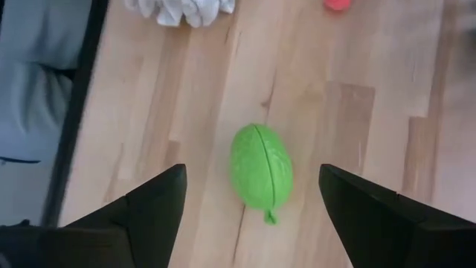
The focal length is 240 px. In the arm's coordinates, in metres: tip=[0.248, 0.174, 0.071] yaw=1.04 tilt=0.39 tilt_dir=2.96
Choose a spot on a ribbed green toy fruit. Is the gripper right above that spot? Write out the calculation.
Ribbed green toy fruit: at (262, 168)
Spot straight below the gripper: (260, 158)
Offset right in the image ≈ 0.001 m
Offset up in the image ≈ -0.008 m
Image right, in the arm's axes = (cos(yaw), sin(yaw)) = (cos(1.04), sin(1.04)) = (0.506, 0.862)
Image up, in the arm's axes = (-sin(yaw), cos(yaw)) = (-0.862, 0.506)
Move = offset right × image right + offset up × image up = 0.001 × (0.506, 0.862) + (-0.008) × (-0.862, 0.506) = (0.007, -0.003) m
Target = tip + move = (0.248, 0.174) + (0.007, -0.003) = (0.255, 0.171) m
Length of the move = √(0.007² + (-0.003)²) = 0.008 m
Lined up (within 0.02 m)? 0.008 < 0.02, so yes
